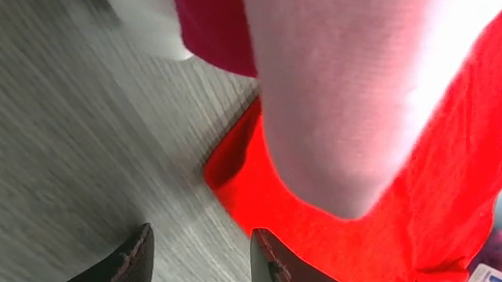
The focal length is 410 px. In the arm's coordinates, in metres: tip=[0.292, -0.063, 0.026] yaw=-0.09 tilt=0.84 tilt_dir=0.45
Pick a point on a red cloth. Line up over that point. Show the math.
Red cloth: pixel (414, 247)
Spot straight below the gripper: (175, 220)
Gap right in the picture ≈ 0.303 m
Gap up in the picture ≈ -0.161 m
Picture right, in the arm's axes = (cos(yaw), sin(yaw)) = (cos(-0.09), sin(-0.09)) = (0.996, -0.090)
Picture up, in the arm's axes = (-sin(yaw), cos(yaw)) = (0.090, 0.996)
Move = gap right · picture right + gap up · picture up = 0.303 · (0.996, -0.090) + (-0.161) · (0.090, 0.996) = (0.287, -0.188) m
New position = tip + move = (0.292, -0.063) + (0.287, -0.188) = (0.579, -0.251) m
Length of the move = √(0.287² + (-0.188)²) = 0.343 m
Already lined up (within 0.02 m)? 0.343 ≥ 0.02, so no
